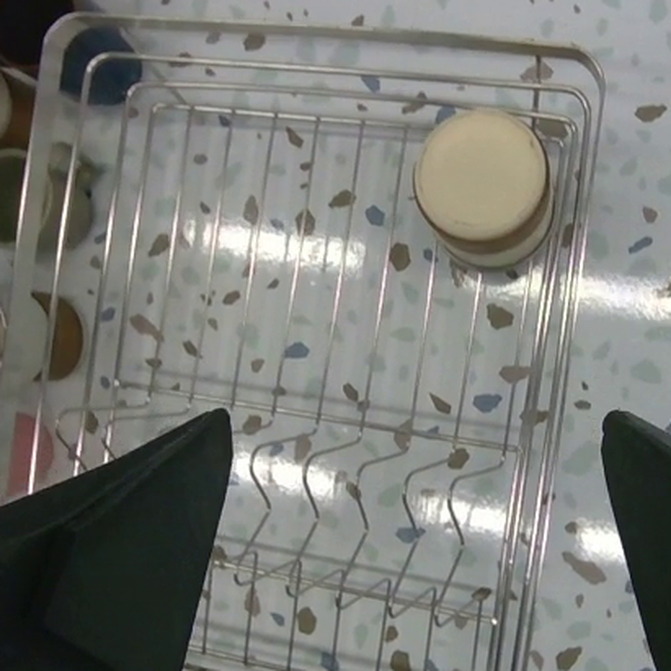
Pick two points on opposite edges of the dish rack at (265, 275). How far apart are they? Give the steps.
True size ≈ 33.6 cm
Edge pixels: (8, 342), (563, 409)
Apparent size = √((563 - 8)² + (409 - 342)²) = 559 px
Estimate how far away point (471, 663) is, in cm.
42.2
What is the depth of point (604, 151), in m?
0.412
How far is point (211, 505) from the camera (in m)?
0.137
